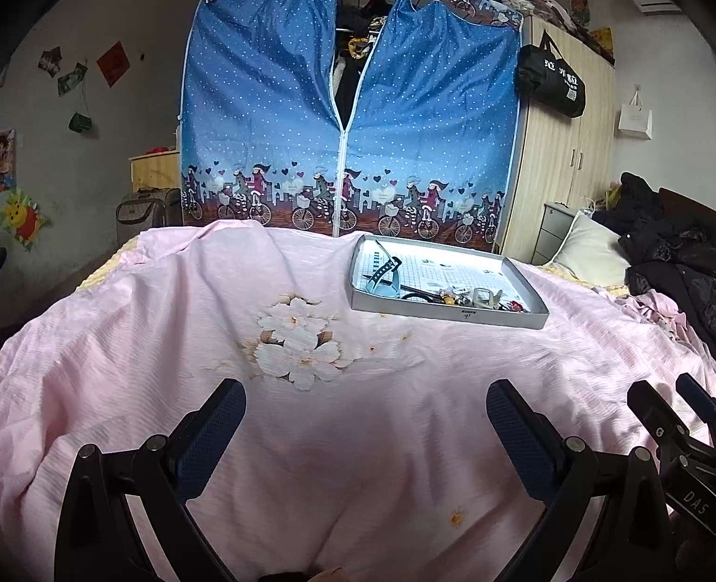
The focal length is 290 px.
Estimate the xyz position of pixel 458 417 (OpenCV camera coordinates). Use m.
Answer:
(0.102, 0.129, 0.260)

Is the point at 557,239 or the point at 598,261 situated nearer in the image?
the point at 598,261

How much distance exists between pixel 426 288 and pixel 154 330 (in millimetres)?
443

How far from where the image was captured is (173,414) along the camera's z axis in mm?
193

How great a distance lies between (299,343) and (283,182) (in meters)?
0.970

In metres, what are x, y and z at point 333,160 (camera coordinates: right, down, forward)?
(-0.100, -0.535, 1.086)

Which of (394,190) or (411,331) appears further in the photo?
(394,190)

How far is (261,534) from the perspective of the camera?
0.127m

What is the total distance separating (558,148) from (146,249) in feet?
5.741

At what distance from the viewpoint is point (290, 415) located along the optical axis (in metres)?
0.232

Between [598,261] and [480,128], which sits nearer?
[598,261]

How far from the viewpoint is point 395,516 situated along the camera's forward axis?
155 millimetres

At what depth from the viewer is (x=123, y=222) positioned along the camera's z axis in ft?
3.423

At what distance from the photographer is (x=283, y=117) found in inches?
39.44

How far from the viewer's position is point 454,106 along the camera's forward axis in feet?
3.234

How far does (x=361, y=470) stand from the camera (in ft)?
0.620

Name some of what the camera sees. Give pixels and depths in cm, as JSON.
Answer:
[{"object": "pink floral bedspread", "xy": [174, 320], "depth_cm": 30.1}]

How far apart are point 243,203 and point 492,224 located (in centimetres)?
117.7
